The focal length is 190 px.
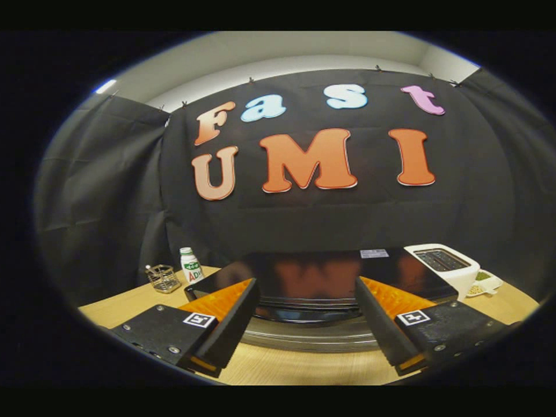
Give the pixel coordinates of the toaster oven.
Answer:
(308, 269)

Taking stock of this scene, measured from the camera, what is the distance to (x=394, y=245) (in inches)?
19.55

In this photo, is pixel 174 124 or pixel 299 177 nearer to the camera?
pixel 299 177

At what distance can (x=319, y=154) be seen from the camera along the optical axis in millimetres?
564

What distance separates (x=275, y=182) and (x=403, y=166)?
1.366 feet

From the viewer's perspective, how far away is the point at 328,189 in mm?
563

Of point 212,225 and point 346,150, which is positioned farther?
point 212,225

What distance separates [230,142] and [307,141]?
31.3 centimetres

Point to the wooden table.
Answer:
(302,365)

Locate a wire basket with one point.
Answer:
(164, 278)

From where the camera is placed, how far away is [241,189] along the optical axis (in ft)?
2.240

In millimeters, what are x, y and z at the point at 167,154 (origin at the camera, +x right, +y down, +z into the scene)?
(-601, -373, 835)

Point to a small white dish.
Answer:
[485, 282]

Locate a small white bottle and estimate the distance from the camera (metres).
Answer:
[191,265], 0.394 metres

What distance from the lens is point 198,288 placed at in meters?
0.180

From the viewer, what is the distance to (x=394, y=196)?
19.38 inches

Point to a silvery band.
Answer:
(308,339)

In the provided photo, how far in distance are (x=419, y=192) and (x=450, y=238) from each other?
0.776 feet

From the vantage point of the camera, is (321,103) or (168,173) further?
(168,173)

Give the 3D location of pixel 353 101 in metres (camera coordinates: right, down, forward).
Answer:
(0.246, -0.545, 0.528)

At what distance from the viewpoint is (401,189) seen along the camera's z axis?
484mm

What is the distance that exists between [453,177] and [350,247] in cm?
48.0

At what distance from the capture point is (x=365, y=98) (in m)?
0.512
